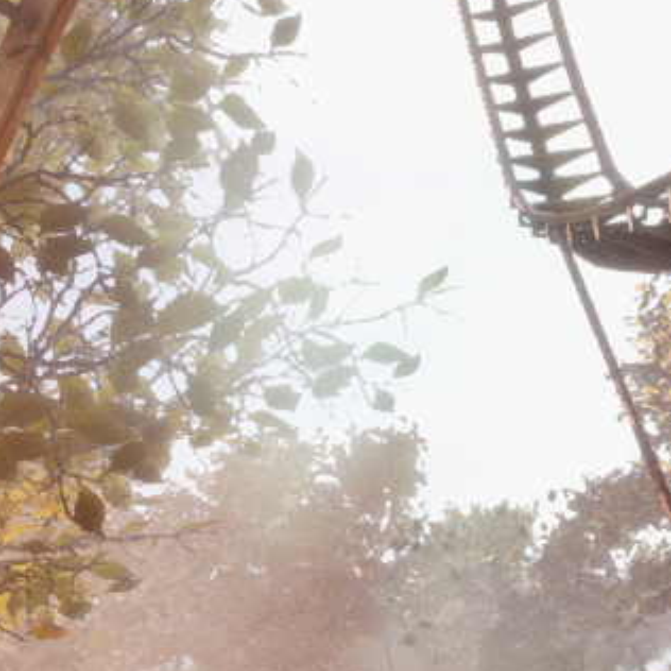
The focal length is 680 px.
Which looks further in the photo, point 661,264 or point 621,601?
point 621,601

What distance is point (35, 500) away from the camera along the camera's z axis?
51.1ft

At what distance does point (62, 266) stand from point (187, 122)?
1.55 meters

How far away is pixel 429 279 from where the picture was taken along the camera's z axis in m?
11.4

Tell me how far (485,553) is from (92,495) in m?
66.0

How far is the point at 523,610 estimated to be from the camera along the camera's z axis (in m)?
46.1

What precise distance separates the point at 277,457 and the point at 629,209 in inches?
2934

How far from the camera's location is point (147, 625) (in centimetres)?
6009

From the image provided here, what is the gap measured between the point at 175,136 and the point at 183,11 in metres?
5.61

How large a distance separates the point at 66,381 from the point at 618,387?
734 cm

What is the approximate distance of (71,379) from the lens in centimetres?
852

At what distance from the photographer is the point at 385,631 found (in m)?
58.3

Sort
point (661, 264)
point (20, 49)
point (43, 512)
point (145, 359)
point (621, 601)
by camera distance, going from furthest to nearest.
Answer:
point (621, 601) → point (43, 512) → point (661, 264) → point (145, 359) → point (20, 49)

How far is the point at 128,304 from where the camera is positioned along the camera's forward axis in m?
6.00

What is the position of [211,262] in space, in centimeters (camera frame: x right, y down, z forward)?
(-136, -86, 816)

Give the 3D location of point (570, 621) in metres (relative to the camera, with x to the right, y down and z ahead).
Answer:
(21.28, 25.50, 58.72)

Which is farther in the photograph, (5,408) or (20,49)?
(5,408)

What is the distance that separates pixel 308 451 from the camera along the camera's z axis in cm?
8084

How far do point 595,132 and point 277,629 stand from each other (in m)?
65.4

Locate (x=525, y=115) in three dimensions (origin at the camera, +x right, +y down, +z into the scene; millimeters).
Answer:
(4637, -5289, 15715)

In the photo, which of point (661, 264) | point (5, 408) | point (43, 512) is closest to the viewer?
point (5, 408)

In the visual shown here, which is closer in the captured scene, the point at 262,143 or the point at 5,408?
the point at 262,143

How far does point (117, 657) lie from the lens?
6902 cm
